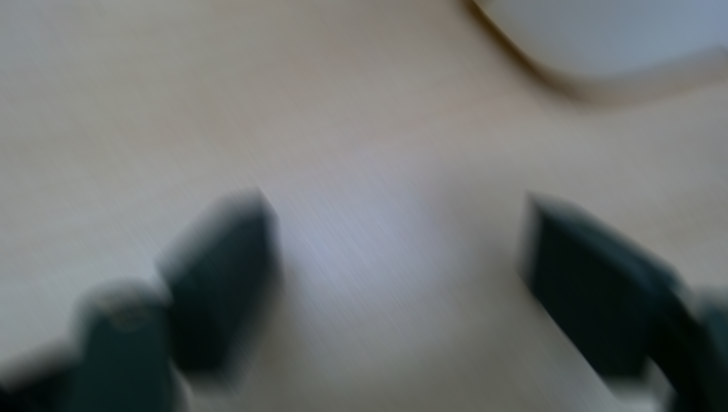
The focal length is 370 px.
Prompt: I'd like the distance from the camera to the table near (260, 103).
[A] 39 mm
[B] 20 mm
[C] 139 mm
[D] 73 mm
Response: [C] 139 mm

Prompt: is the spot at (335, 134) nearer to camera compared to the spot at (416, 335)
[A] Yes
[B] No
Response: [B] No

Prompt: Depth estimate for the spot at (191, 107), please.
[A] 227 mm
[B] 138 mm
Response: [B] 138 mm

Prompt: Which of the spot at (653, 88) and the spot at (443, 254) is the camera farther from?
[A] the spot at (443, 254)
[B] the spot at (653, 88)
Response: [B] the spot at (653, 88)

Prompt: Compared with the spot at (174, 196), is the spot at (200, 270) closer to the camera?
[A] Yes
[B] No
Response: [A] Yes

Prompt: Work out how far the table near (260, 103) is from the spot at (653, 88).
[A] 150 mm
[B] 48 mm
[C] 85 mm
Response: [A] 150 mm

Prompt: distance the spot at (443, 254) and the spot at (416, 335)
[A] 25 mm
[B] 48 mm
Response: [A] 25 mm

